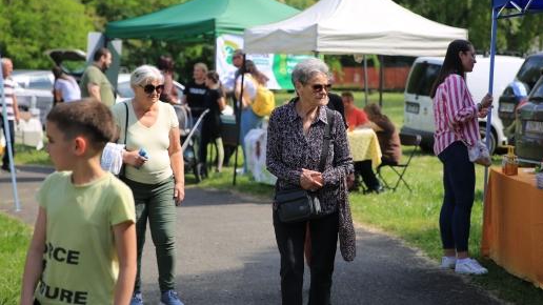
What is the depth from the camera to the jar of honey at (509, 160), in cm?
838.3
